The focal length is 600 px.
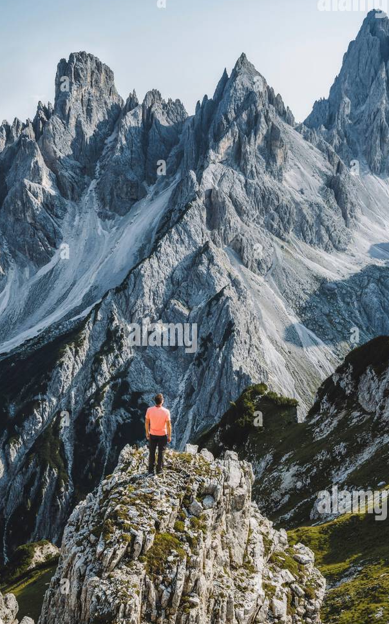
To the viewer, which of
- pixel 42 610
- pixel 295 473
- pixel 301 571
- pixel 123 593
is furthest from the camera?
pixel 295 473

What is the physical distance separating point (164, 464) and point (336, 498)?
131ft

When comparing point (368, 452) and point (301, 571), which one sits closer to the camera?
point (301, 571)

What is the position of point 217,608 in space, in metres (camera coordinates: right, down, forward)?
(0.97, 12.35, 24.21)

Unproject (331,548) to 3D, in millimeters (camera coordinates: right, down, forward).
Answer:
(12514, 21684, 54071)

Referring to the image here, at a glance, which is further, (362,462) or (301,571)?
(362,462)

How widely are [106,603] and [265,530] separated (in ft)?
47.6

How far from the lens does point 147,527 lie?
76.2ft

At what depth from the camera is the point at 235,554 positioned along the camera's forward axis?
28251 mm

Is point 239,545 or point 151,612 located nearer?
point 151,612

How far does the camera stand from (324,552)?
53829 mm

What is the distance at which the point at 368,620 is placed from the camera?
39.9 meters

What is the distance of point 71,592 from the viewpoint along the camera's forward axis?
22.4 m

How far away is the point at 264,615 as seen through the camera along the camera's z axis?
26.4 m

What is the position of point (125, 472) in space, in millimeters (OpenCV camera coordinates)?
(-3312, 7814, 28493)

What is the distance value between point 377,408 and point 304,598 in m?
45.9

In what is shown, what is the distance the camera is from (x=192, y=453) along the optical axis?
30028 millimetres

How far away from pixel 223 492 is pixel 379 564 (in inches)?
1021

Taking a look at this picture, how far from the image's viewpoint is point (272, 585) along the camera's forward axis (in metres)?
28.6

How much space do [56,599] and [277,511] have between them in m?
49.8

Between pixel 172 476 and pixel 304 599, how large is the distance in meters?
10.1

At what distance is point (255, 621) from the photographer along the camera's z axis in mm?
25889

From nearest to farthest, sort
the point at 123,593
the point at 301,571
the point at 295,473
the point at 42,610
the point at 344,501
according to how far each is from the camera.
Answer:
the point at 123,593 → the point at 42,610 → the point at 301,571 → the point at 344,501 → the point at 295,473
